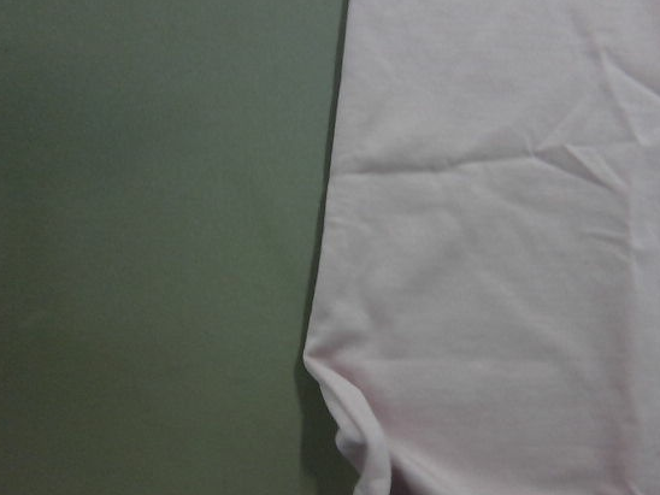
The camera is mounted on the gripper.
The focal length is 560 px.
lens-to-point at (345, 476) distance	17.0 centimetres.
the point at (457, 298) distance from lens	18.3 centimetres.
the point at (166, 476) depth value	16.5 centimetres.
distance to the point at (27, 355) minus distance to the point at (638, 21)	-4.2 centimetres.
